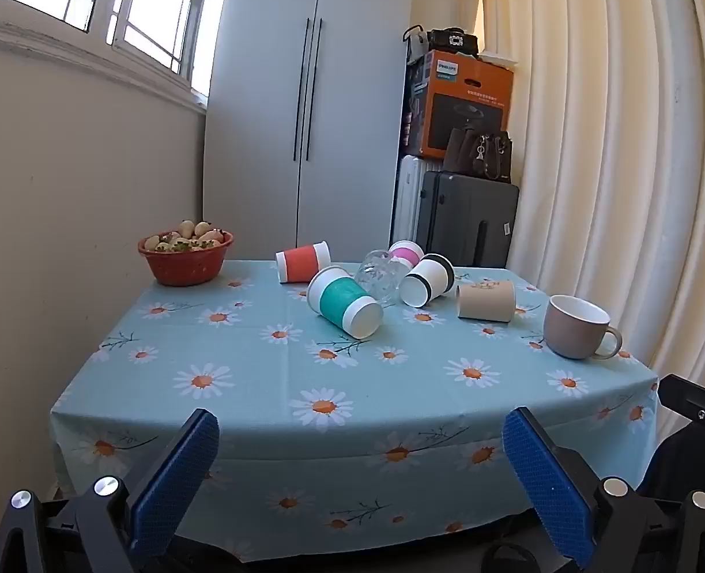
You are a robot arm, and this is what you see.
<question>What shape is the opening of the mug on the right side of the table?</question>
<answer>The mug's opening is round.</answer>
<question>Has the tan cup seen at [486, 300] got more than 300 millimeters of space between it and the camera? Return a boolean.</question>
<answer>True</answer>
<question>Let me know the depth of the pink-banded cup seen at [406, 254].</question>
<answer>I'd estimate 669 millimeters.</answer>
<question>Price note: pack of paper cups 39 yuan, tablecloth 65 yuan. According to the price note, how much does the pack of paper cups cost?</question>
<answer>The pack of paper cups costs 39 yuan.</answer>
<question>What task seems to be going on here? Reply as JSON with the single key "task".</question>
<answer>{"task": "picking up or tidying the cups on the table"}</answer>
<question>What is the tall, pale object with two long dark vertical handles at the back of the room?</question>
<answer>It is a wardrobe with two doors.</answer>
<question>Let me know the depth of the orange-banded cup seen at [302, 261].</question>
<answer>It's roughly 623 millimeters from the lens.</answer>
